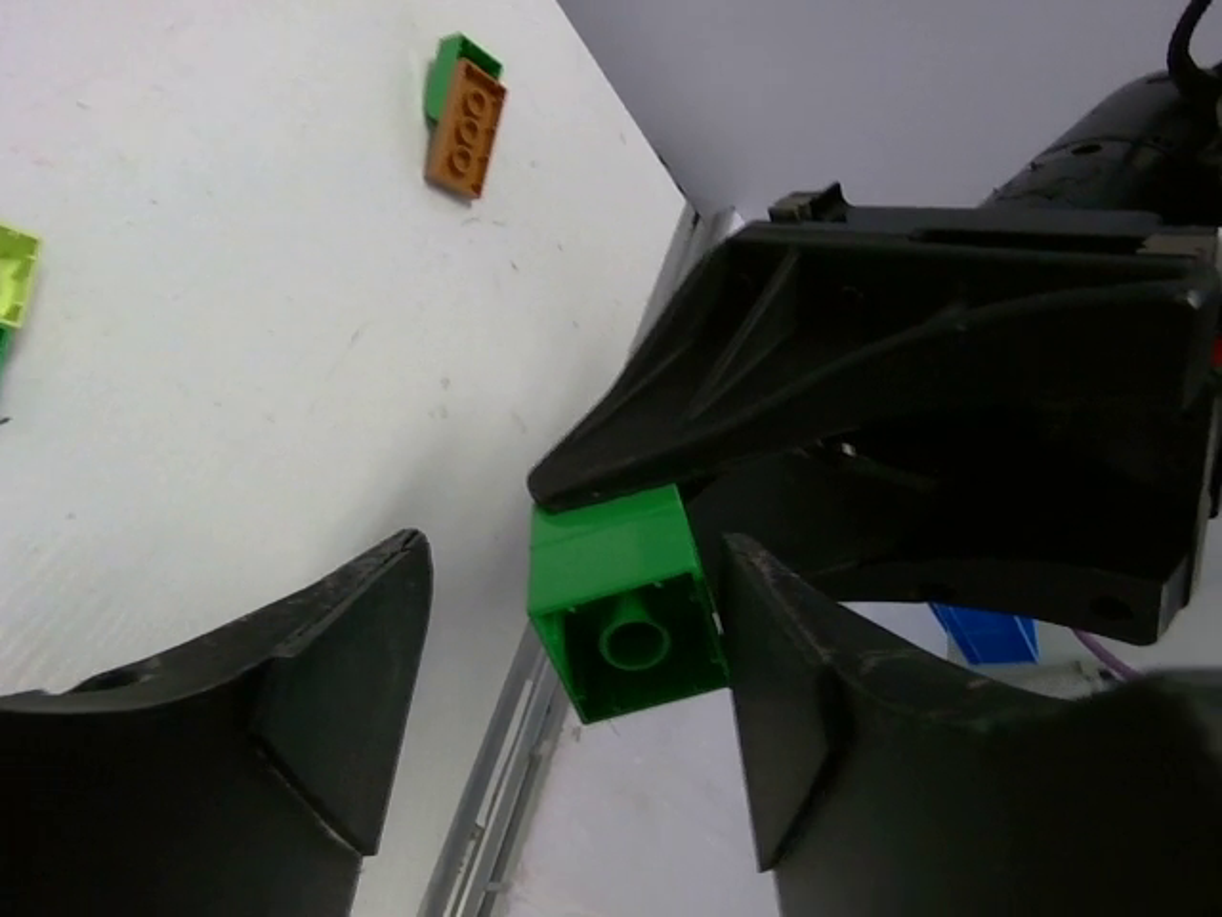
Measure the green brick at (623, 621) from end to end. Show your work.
Physical size ≈ 4.1 cm
Edges: (594, 508), (646, 707)
Size in the image = √((646 − 594)² + (707 − 508)²) = 206 px
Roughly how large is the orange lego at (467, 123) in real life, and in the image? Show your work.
Physical size ≈ 6.7 cm
Edges: (451, 189), (481, 70)
Size in the image = √((481 − 451)² + (189 − 70)²) = 123 px
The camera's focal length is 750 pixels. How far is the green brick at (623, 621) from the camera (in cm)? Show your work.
Distance from the camera = focal length × physical size ÷ size in the image = 750 × 4.1 ÷ 206 = 14.9 cm
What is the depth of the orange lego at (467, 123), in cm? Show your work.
Distance from the camera = focal length × physical size ÷ size in the image = 750 × 6.7 ÷ 123 = 40.9 cm
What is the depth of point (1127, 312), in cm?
11.4
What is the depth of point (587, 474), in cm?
15.5
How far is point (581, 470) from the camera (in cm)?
15.6
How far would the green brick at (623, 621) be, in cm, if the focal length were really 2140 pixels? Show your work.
Distance from the camera = focal length × physical size ÷ size in the image = 2140 × 4.1 ÷ 206 = 42.6 cm
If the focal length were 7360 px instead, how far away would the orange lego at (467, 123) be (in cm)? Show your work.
Distance from the camera = focal length × physical size ÷ size in the image = 7360 × 6.7 ÷ 123 = 400.9 cm
